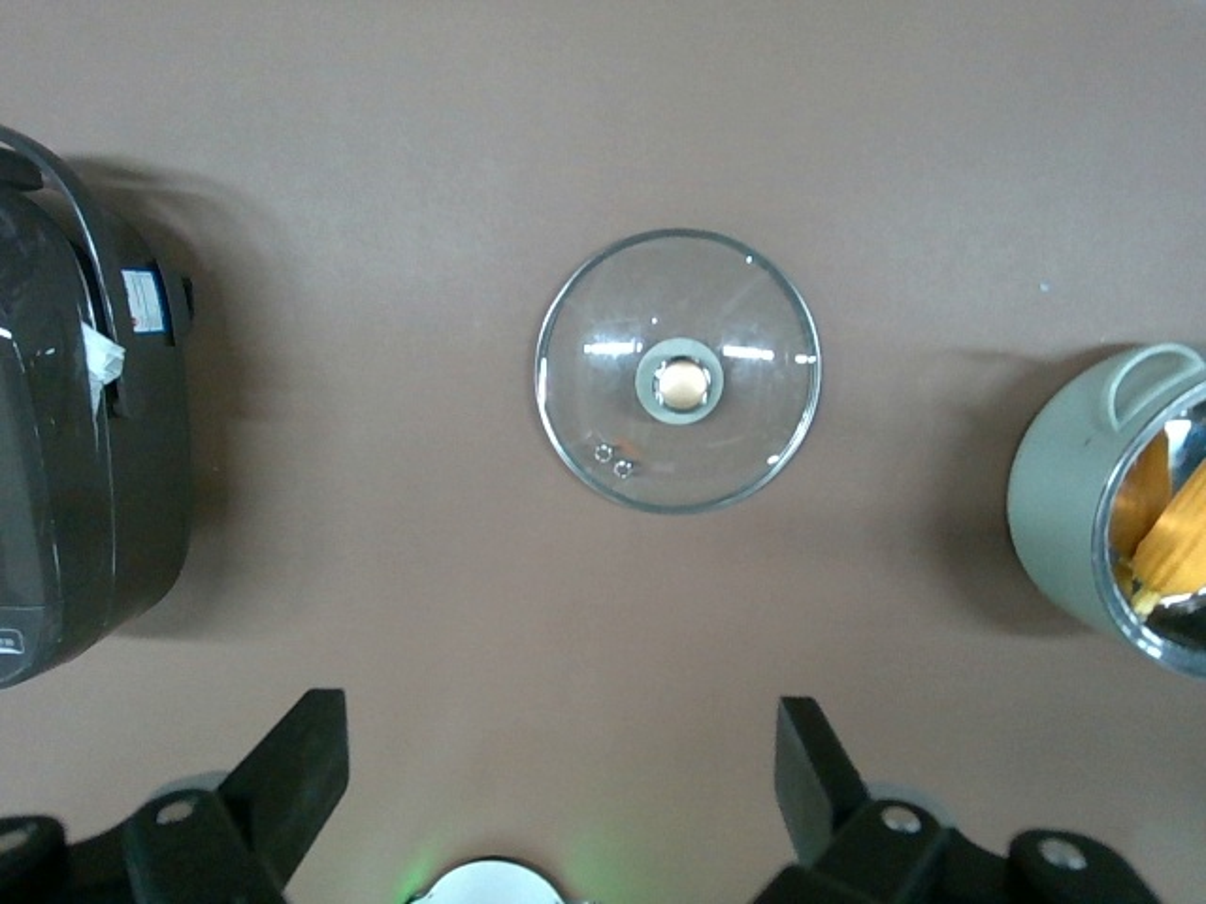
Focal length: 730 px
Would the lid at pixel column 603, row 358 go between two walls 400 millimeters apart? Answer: Yes.
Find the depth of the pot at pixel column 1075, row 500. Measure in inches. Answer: About 20.8 inches from the camera.
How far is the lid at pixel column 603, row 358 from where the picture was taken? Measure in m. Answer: I'd say 0.619 meters.
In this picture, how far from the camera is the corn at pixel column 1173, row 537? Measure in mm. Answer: The camera is 564 millimeters from the corn at pixel column 1173, row 537.
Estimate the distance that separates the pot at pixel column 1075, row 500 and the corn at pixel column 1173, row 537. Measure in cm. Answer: Straight line: 11.1 centimeters.
